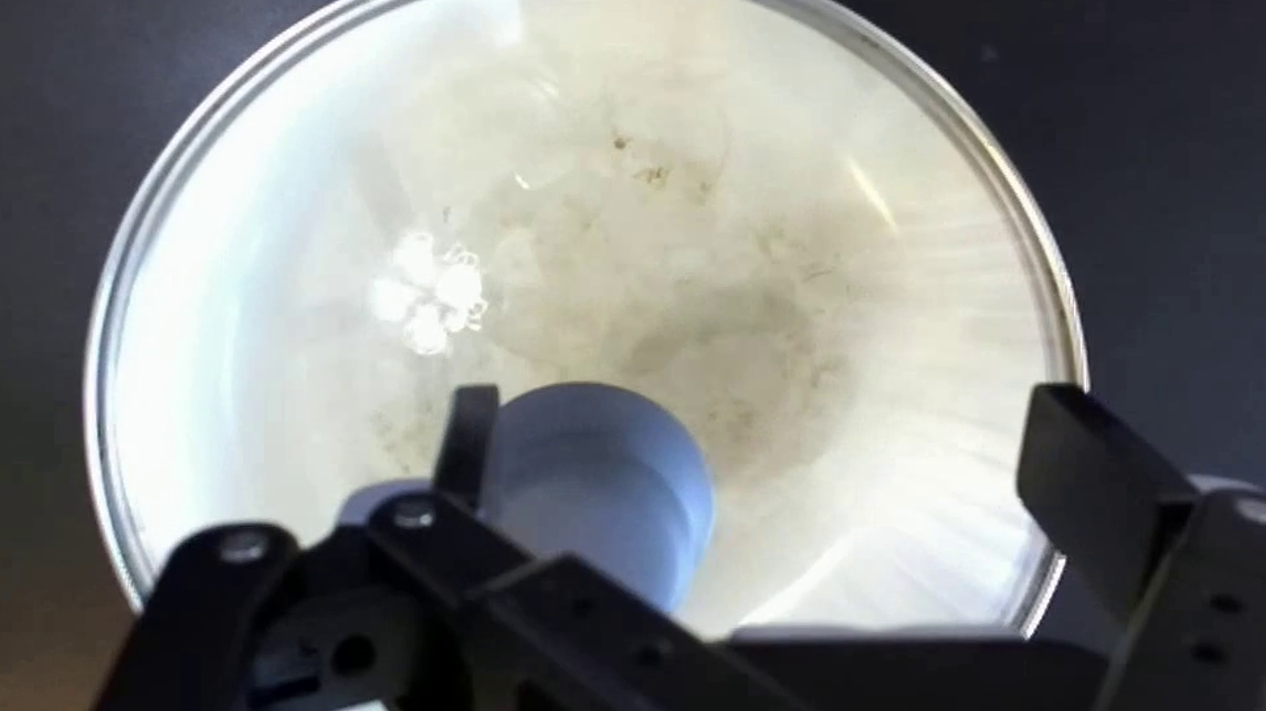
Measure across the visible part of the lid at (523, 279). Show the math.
Real span ~ 24.8 cm
Endpoints: (114, 250), (1074, 319)
Span in pixels = sqrt((1074 - 114)**2 + (319 - 250)**2) = 962 px
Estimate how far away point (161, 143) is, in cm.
31.7
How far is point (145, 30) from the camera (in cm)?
30.8
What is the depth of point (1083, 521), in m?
0.14
